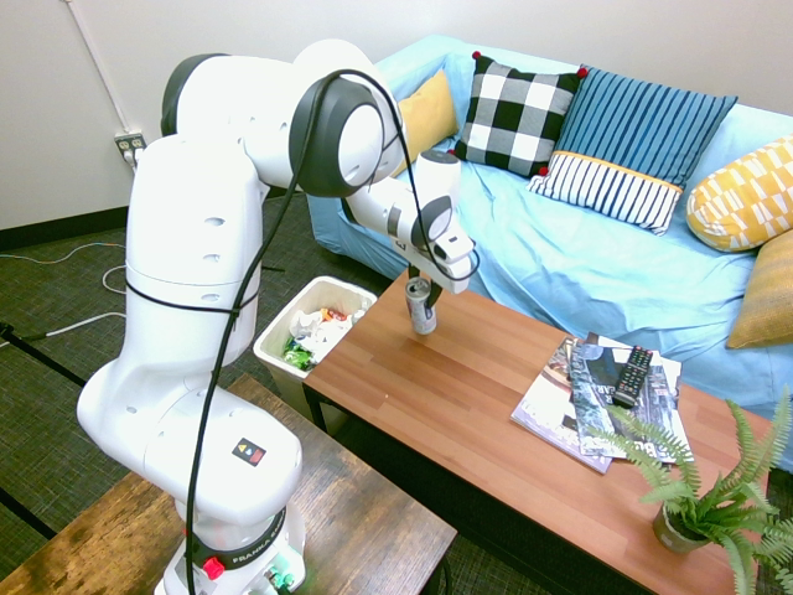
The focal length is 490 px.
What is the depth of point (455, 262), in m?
0.917
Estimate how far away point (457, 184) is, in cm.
86.5
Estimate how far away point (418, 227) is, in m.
0.795
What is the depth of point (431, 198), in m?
0.802
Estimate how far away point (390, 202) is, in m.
0.807
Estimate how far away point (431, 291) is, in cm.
102.6
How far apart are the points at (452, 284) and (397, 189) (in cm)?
22.5
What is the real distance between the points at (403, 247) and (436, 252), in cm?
12.8
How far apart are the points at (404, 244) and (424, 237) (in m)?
0.210
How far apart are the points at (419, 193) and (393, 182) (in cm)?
5.5
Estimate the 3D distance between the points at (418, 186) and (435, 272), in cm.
21.3
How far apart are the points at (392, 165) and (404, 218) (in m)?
0.203
